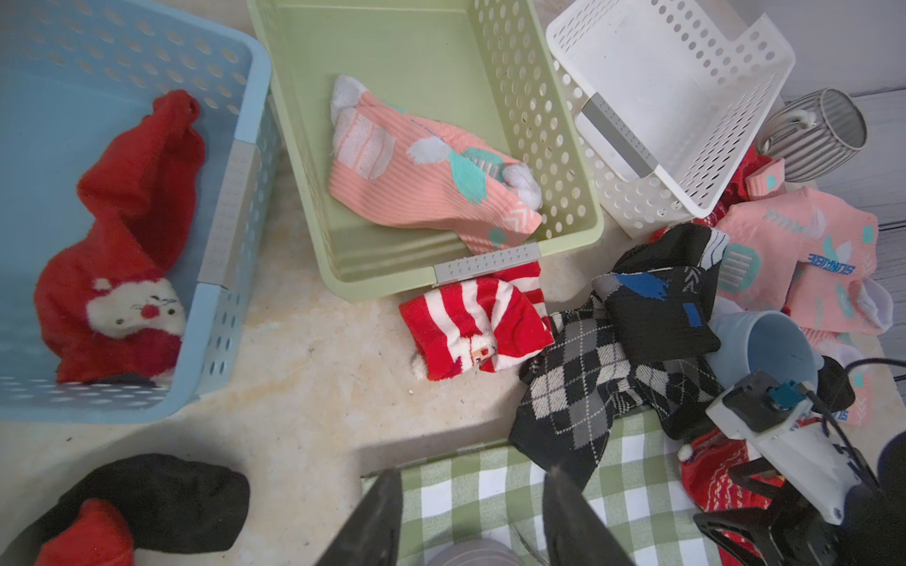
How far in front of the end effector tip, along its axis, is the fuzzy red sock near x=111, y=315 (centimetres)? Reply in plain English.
Measured along the approach axis, the fingertips are short of the fuzzy red sock near x=111, y=315 by 9.6 cm.

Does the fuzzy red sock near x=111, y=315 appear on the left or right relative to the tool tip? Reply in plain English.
To bring the tool in line with the fuzzy red sock near x=111, y=315, nudge it left.

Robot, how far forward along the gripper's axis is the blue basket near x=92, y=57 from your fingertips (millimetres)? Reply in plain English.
Along the tool axis, the blue basket near x=92, y=57 sits beyond the tool tip by 192 mm.

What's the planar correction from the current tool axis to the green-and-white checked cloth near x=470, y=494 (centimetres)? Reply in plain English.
The sideways and vertical offset from the gripper's axis to the green-and-white checked cloth near x=470, y=494 is 0.5 cm right and 15.3 cm down.

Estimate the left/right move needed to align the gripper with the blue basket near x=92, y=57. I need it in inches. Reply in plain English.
The sideways correction needed to align the end effector with the blue basket near x=92, y=57 is 9.6 in left.

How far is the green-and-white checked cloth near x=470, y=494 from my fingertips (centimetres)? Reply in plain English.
Measured at the fingertips, my distance to the green-and-white checked cloth near x=470, y=494 is 18.0 cm.

